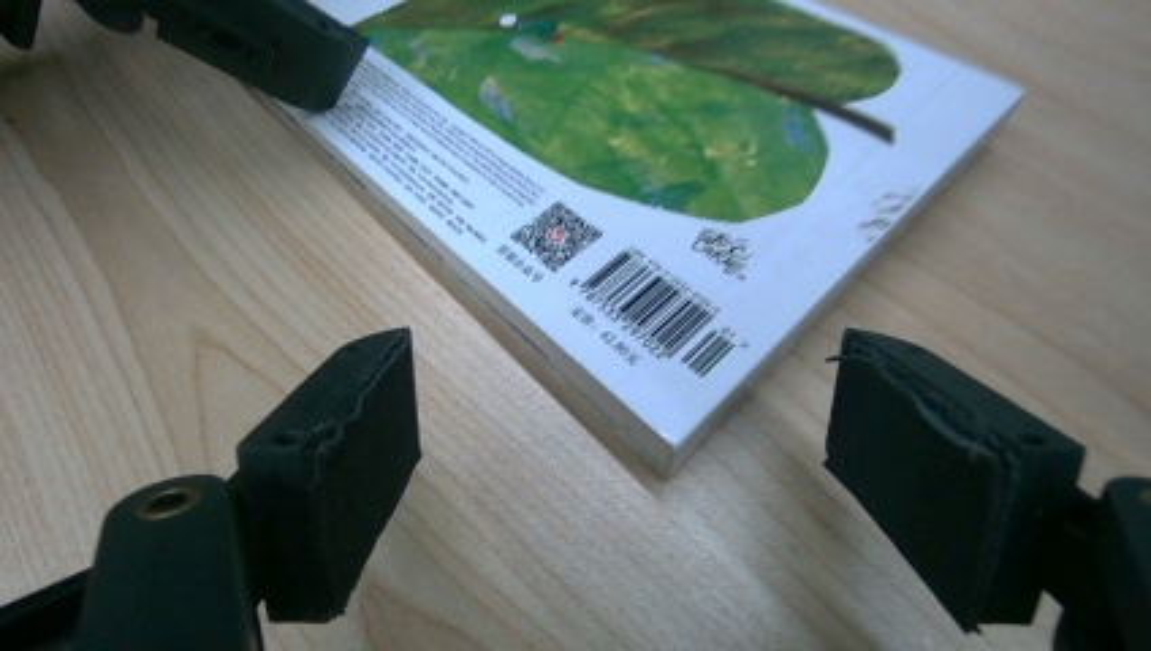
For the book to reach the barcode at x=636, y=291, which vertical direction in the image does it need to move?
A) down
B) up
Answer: A) down
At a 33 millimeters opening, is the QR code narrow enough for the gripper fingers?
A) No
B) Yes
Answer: B) Yes
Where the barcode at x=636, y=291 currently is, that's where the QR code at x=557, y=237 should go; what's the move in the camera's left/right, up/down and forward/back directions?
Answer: Right 16 millimeters, then down 12 millimeters, then back 9 millimeters
